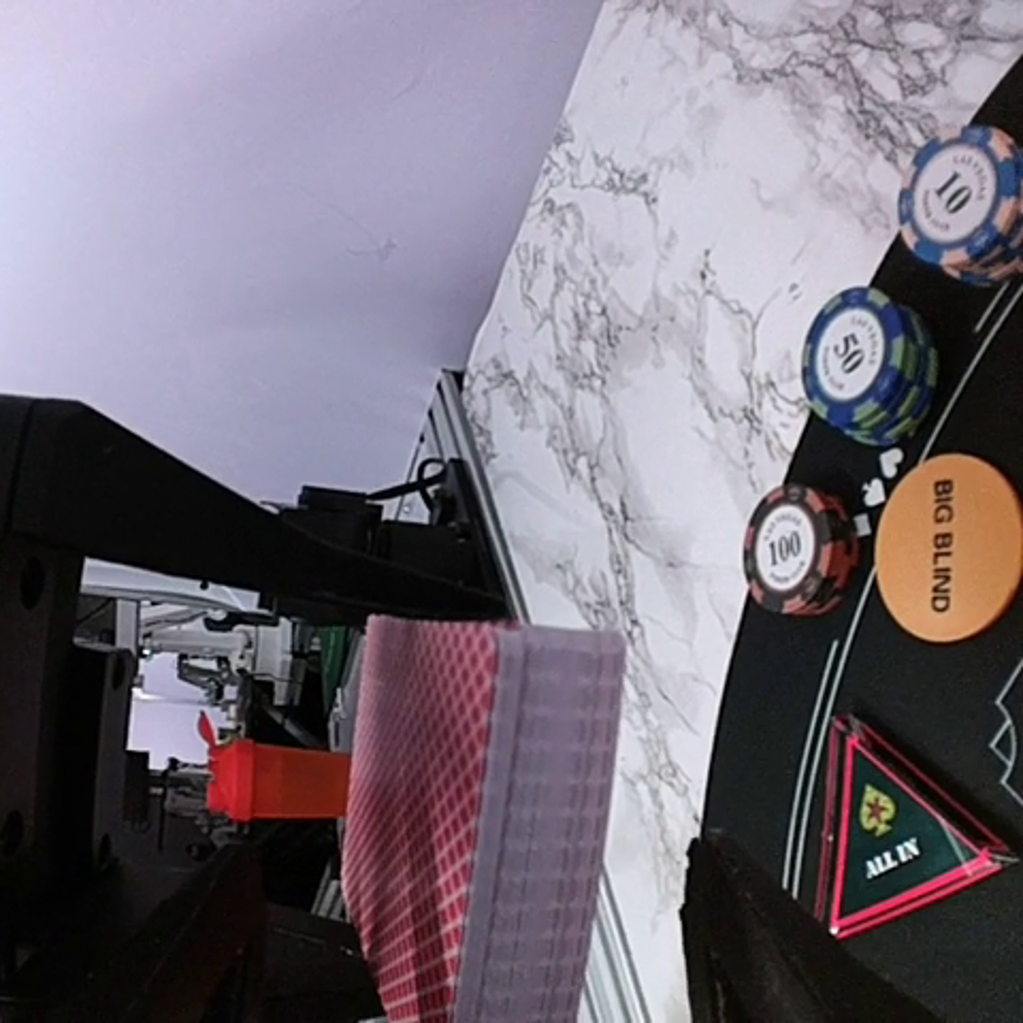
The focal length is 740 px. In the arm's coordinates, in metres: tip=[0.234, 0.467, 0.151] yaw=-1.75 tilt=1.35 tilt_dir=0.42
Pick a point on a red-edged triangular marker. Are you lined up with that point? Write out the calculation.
Red-edged triangular marker: pixel (904, 847)
Going straight down, the gripper lands at: (476, 878)
Error right in the image ≈ -0.025 m (measured parallel to the ground, though from here the point appears right of the landing spot)
Error up in the image ≈ -0.006 m (measured parallel to the ground, though from here the point appears above the landing spot)
Image right, in the arm's axes = (cos(yaw), sin(yaw)) = (cos(-1.75), sin(-1.75)) = (-0.178, -0.984)
Image up, in the arm's axes = (-sin(yaw), cos(yaw)) = (0.984, -0.178)
Move = error right * image right + error up * image up = -0.025 * (-0.178, -0.984) + (-0.006) * (0.984, -0.178) = (-0.001, 0.026) m
Target = tip + move = (0.234, 0.467) + (-0.001, 0.026) = (0.233, 0.493) m
Length of the move = sqrt((-0.001)^2 + 0.026^2) = 0.026 m
Lined up (within 0.02 m)? 0.026 >= 0.02, so no
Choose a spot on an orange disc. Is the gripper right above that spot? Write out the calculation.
Orange disc: pixel (951, 527)
Going straight down, the gripper lands at: (476, 878)
Error right in the image ≈ 0.009 m
Error up in the image ≈ 0.071 m
Image right, in the arm's axes = (cos(yaw), sin(yaw)) = (cos(-1.75), sin(-1.75)) = (-0.178, -0.984)
Image up, in the arm's axes = (-sin(yaw), cos(yaw)) = (0.984, -0.178)
Move = error right * image right + error up * image up = 0.009 * (-0.178, -0.984) + 0.071 * (0.984, -0.178) = (0.068, -0.021) m
Target = tip + move = (0.234, 0.467) + (0.068, -0.021) = (0.302, 0.446) m
Length of the move = sqrt(0.068^2 + (-0.021)^2) = 0.071 m
Lined up (within 0.02 m)? 0.071 >= 0.02, so no
